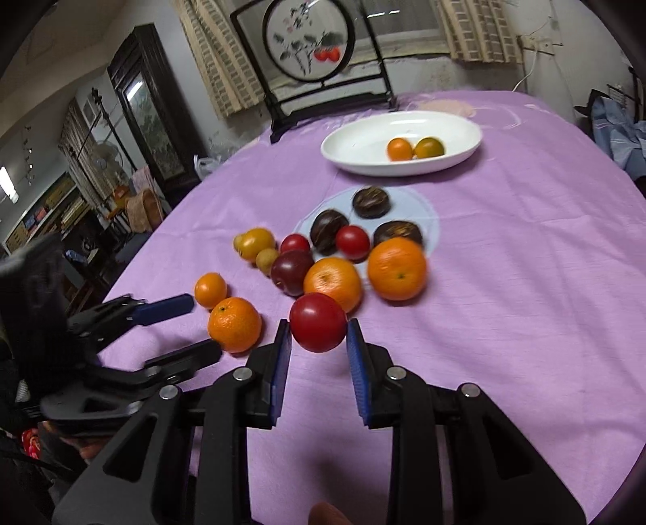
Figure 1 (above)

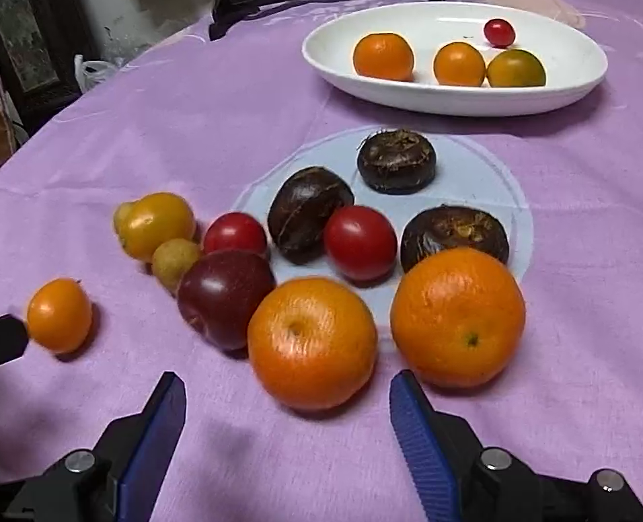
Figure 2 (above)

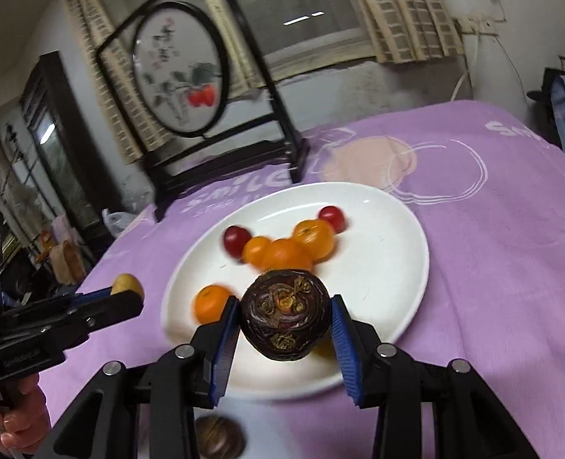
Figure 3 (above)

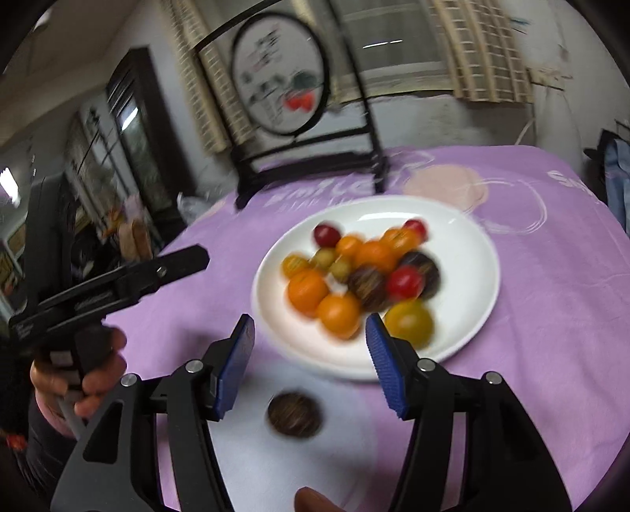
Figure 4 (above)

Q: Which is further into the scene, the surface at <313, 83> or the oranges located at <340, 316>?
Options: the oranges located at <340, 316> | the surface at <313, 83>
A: the surface at <313, 83>
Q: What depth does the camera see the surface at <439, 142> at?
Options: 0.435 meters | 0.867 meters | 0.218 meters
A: 0.867 meters
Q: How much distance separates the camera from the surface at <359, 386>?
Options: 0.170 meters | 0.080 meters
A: 0.170 meters
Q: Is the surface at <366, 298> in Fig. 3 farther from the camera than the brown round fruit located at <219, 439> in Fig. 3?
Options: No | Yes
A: Yes
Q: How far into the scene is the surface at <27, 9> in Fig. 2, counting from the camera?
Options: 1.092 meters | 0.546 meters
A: 1.092 meters
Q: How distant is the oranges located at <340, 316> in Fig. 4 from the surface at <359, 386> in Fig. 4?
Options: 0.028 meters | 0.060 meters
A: 0.060 meters
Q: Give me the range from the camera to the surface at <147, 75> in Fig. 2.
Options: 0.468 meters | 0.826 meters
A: 0.468 meters
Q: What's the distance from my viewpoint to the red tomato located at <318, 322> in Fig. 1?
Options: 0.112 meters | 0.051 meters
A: 0.112 meters
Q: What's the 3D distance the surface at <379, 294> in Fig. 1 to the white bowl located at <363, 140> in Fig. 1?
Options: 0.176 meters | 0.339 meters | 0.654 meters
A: 0.339 meters
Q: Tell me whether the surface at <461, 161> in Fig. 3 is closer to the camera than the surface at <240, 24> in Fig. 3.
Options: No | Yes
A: Yes
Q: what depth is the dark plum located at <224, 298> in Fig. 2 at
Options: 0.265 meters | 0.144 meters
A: 0.144 meters
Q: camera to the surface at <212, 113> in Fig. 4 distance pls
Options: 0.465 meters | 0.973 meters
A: 0.973 meters
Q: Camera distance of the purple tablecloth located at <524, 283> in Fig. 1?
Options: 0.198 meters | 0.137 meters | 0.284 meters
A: 0.137 meters
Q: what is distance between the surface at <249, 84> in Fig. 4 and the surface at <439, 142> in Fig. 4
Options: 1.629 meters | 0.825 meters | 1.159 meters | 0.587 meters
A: 0.825 meters
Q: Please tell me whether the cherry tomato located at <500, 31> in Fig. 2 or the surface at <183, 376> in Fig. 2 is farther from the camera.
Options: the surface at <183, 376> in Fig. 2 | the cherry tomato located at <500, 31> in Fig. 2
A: the cherry tomato located at <500, 31> in Fig. 2
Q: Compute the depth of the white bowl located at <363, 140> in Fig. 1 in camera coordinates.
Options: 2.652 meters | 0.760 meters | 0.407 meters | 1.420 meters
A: 0.407 meters
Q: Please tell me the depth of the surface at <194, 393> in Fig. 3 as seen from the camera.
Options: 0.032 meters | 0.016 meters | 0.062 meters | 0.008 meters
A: 0.062 meters
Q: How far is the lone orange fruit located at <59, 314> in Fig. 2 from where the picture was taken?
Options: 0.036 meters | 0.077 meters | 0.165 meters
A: 0.165 meters
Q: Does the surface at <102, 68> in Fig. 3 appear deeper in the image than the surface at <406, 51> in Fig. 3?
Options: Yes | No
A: No
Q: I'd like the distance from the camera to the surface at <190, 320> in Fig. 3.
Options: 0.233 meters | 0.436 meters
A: 0.233 meters
